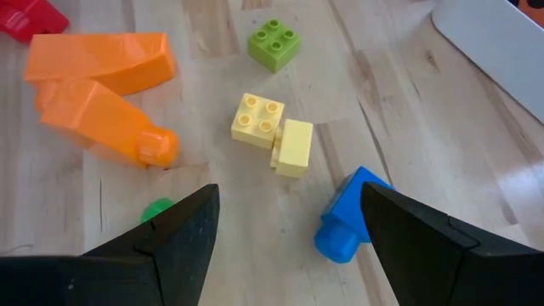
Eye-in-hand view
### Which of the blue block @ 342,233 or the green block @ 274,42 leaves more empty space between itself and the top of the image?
the blue block

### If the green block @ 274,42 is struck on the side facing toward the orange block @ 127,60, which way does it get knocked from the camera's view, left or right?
right

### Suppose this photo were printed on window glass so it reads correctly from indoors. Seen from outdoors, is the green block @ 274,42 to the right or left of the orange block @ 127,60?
left

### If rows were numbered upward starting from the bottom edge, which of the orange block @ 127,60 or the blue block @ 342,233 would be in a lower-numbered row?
the blue block

